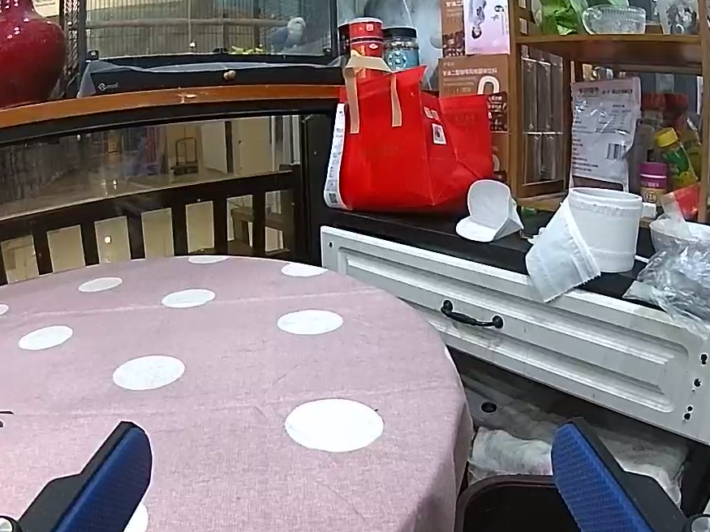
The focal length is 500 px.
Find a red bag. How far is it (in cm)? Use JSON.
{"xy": [409, 151], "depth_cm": 82.5}
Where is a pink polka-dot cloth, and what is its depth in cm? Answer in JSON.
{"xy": [206, 404], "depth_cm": 38.5}
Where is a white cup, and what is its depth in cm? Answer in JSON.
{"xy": [595, 240], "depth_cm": 56.6}
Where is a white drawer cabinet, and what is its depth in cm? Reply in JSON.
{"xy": [563, 331], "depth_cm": 62.1}
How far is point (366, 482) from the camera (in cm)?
29.6
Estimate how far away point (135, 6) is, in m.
0.795
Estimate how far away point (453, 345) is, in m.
0.785
